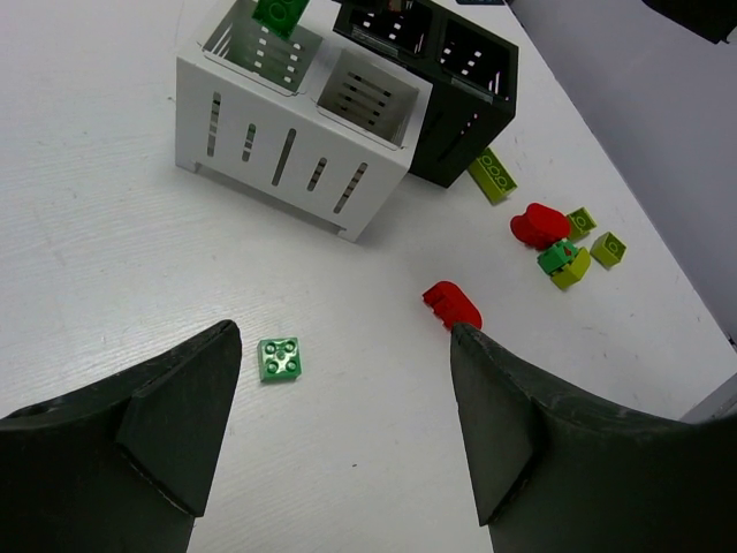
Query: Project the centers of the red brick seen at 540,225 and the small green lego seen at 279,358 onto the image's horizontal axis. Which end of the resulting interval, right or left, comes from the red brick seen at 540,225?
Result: Right.
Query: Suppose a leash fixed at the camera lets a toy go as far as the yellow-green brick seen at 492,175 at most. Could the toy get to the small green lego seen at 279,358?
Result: Yes.
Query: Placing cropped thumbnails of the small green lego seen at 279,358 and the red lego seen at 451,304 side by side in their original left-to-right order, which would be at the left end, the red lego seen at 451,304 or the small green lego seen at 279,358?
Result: The small green lego.
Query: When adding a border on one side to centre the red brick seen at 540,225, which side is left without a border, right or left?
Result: Left.
